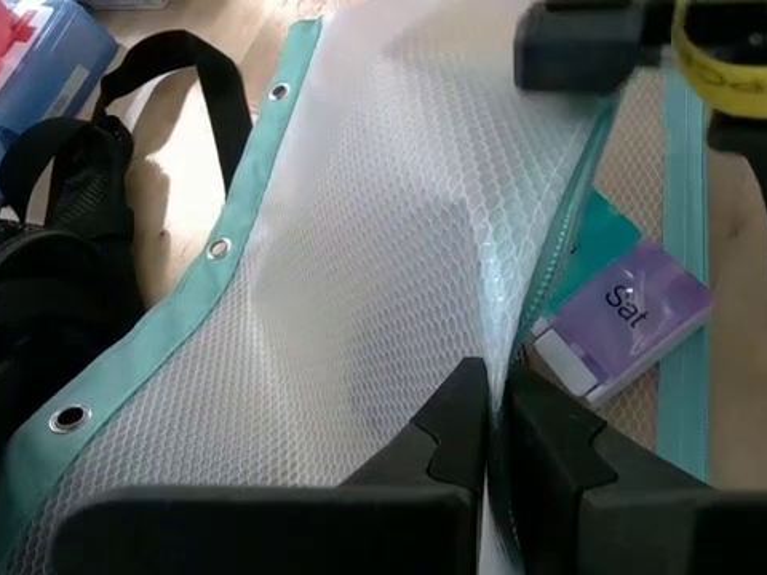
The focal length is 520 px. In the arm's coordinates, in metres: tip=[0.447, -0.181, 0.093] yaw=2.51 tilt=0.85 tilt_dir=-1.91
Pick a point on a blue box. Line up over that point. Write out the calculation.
Blue box: pixel (55, 64)
Spot straight below the gripper: (554, 451)
Gap right in the image ≈ -0.326 m
Gap up in the image ≈ 0.280 m
Image right, in the arm's axes = (cos(yaw), sin(yaw)) = (cos(2.51), sin(2.51)) = (-0.807, 0.590)
Image up, in the arm's axes = (-sin(yaw), cos(yaw)) = (-0.590, -0.807)
Move = gap right · image right + gap up · image up = -0.326 · (-0.807, 0.590) + 0.280 · (-0.590, -0.807) = (0.098, -0.418) m
Goal = tip + move = (0.447, -0.181) + (0.098, -0.418) = (0.545, -0.599) m
Length of the move = √(0.098² + (-0.418)²) = 0.429 m
Lined up before moving (within 0.02 m)? 0.429 ≥ 0.02, so no
